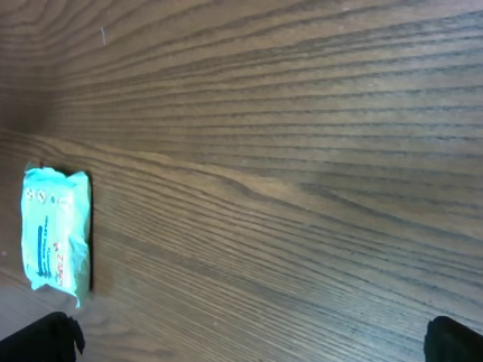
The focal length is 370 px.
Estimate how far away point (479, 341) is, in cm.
7.6
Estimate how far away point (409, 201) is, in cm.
18.6
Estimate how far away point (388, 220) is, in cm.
19.3
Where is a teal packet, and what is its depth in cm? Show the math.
Pixel: (56, 194)
Edge pixels: (56, 172), (56, 288)
Size in the image = 288 − 172 = 116 px
Real size ≈ 10.6 cm
Depth = focal length × real size ÷ size in the image = 370 × 10.6 ÷ 116 = 33.8 cm
